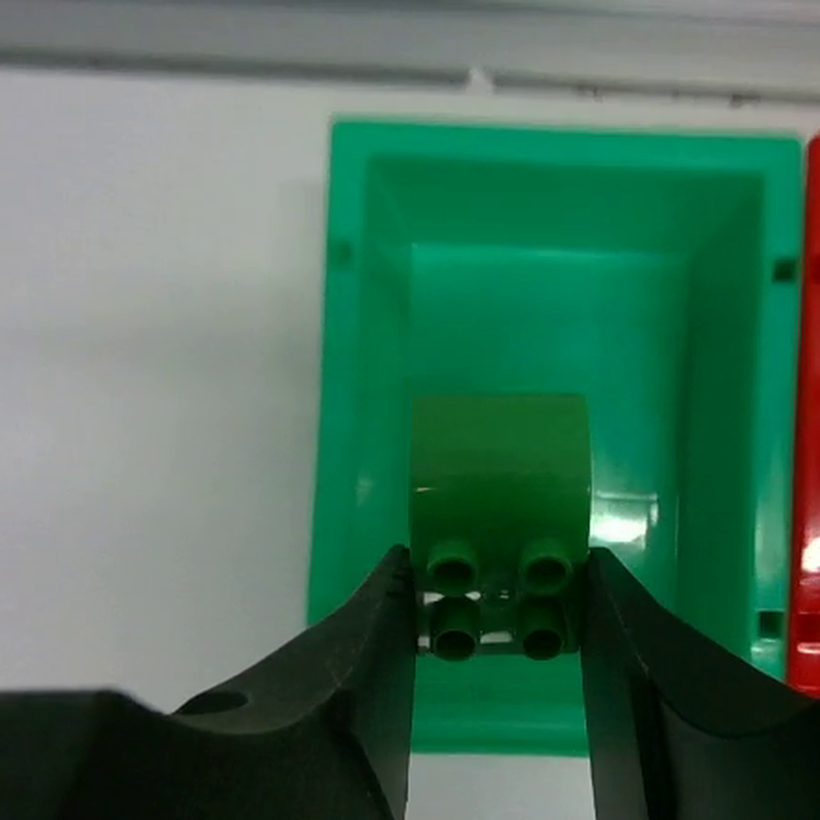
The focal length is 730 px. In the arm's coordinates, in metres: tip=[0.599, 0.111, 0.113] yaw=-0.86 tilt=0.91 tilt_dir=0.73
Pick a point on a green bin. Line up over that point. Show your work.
Green bin: pixel (609, 268)
Going straight down, the gripper lands at: (500, 564)
Gap right in the picture ≈ 0.035 m
Gap up in the picture ≈ 0.095 m
Picture right, in the arm's axes = (cos(yaw), sin(yaw)) = (cos(-0.86), sin(-0.86)) = (0.652, -0.758)
Picture up, in the arm's axes = (-sin(yaw), cos(yaw)) = (0.758, 0.652)
Move = gap right × picture right + gap up × picture up = 0.035 × (0.652, -0.758) + 0.095 × (0.758, 0.652) = (0.095, 0.035) m
Goal = tip + move = (0.599, 0.111) + (0.095, 0.035) = (0.694, 0.146) m
Length of the move = √(0.095² + 0.035²) = 0.101 m
Already lined up (within 0.02 m)? 0.101 ≥ 0.02, so no
